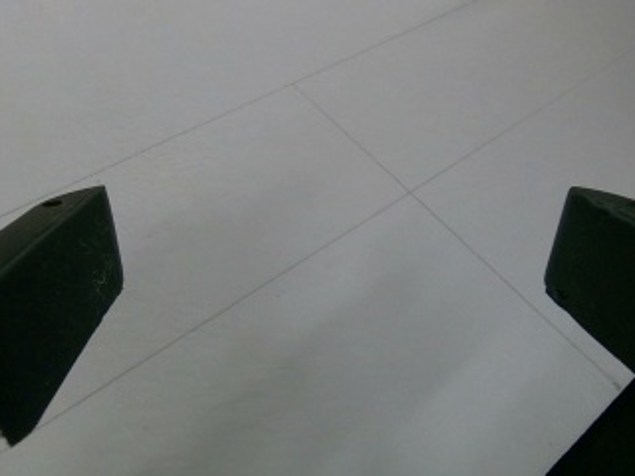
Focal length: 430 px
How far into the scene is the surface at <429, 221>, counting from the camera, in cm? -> 19.1 cm
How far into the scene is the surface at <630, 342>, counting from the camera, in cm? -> 7.2 cm
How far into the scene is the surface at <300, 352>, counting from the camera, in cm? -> 15.6 cm
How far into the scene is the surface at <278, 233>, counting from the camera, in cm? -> 18.3 cm
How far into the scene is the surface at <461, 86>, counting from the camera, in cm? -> 24.0 cm
